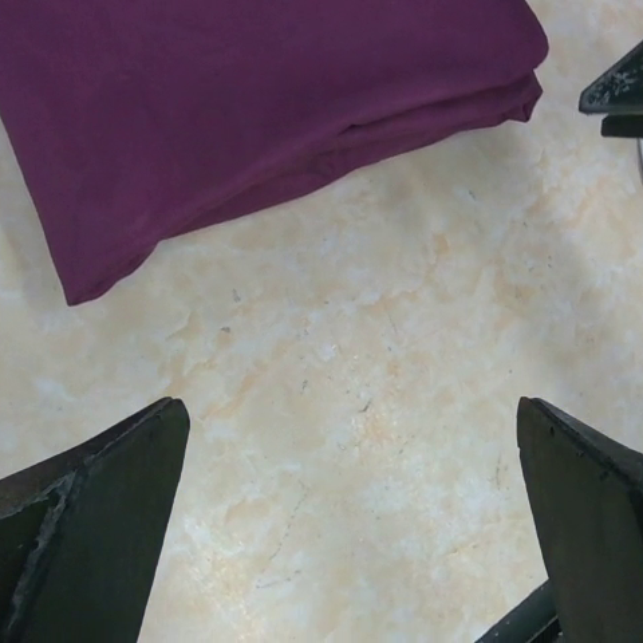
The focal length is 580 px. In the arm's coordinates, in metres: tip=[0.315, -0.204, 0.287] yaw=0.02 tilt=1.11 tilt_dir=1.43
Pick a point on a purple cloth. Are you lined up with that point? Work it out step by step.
Purple cloth: pixel (190, 107)
Going straight down, the gripper lands at: (229, 427)
Error right in the picture ≈ -0.041 m
Error up in the picture ≈ 0.192 m
Picture right, in the arm's axes = (cos(yaw), sin(yaw)) = (cos(0.02), sin(0.02)) = (1.000, 0.020)
Picture up, in the arm's axes = (-sin(yaw), cos(yaw)) = (-0.020, 1.000)
Move = error right × picture right + error up × picture up = -0.041 × (1.000, 0.020) + 0.192 × (-0.020, 1.000) = (-0.045, 0.191) m
New position = tip + move = (0.315, -0.204) + (-0.045, 0.191) = (0.270, -0.013) m
Distance to move = √((-0.045)² + 0.191²) = 0.196 m
Lined up (within 0.02 m)? 0.196 ≥ 0.02, so no
